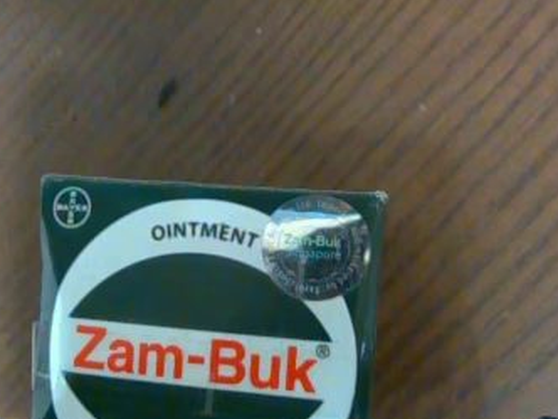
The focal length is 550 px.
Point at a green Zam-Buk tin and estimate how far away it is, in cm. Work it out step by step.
Location: (204, 345)
Opposite edges: (36, 351), (368, 373)
Apparent span = sqrt((368 - 36)^2 + (373 - 351)^2) = 333 px
Actual span: about 5.9 cm
Distance from the camera = focal length * actual span / apparent span = 550 * 5.9 / 333 = 9.7 cm
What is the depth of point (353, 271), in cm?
8.9
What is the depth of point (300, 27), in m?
0.12
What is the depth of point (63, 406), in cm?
9.7
